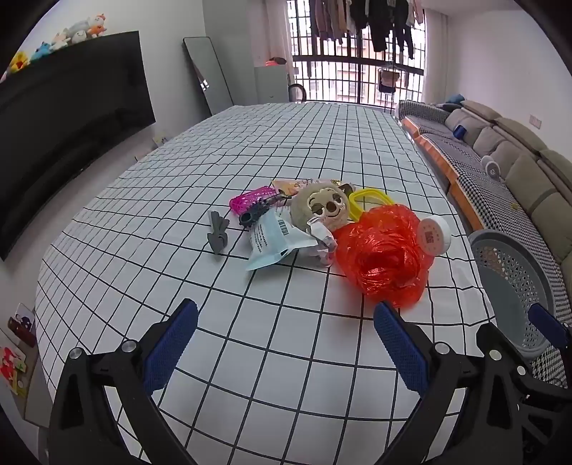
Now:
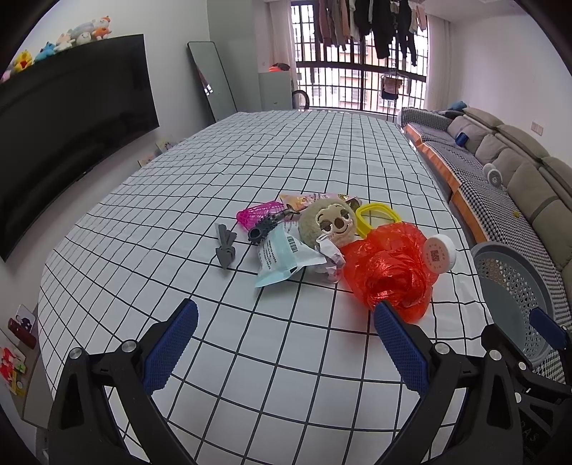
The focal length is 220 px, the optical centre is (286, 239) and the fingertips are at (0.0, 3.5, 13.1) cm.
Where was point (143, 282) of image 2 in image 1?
[137, 271]
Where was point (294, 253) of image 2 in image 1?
[285, 236]
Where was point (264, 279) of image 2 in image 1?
[255, 263]
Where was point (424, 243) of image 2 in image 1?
[418, 225]
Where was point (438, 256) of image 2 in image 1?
[432, 237]
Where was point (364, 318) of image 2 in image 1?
[358, 302]
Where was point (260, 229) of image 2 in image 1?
[251, 212]
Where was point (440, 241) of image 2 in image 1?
[434, 221]
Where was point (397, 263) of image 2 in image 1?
[388, 239]
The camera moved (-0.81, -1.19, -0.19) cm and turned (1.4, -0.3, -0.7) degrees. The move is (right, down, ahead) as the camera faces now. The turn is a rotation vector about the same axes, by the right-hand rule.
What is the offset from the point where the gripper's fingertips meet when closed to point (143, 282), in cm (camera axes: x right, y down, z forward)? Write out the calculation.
In image 1: (137, 271)
Lens distortion: too large to triangulate
Depth ≈ 24.5 cm
Right of the camera ≈ -19.2 cm
Down from the camera ≈ 5.9 cm
From the fingertips = (right, down, depth) - fingertips = (-19.2, 5.9, 24.5) - (0.0, 3.5, 13.1) = (-19.2, 2.4, 11.4) cm
Between the fingers? no
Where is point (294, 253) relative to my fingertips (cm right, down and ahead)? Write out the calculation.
In image 1: (285, 236)
Lens distortion: small
Without the rotation = (285, 236) rotated by (-1.4, 0.3, 0.7) degrees = (286, 241)
Disparity in y = 241 - 253 = -12 px
Pixels from centre = 241 - 239 = 2 px
Depth = (focal length * move down - pixels from centre * move ahead) / disparity = (220 * (-1.19) - 2 * (-0.19)) / (-12) = (-261.8 - (-0.38)) / (-12) = -261.42 / (-12) = 21.8 cm
Right of the camera = (x - centre x) * depth / focal length = (294 - 286) * 21.8 / 220 = 0.8 cm
Down from the camera = (y - centre y) * depth / focal length = (253 - 239) * 21.8 / 220 = 1.4 cm
From the fingertips = (right, down, depth) - fingertips = (0.8, 1.4, 21.8) - (0.0, 3.5, 13.1) = (0.8, -2.1, 8.7) cm
Between the fingers? no
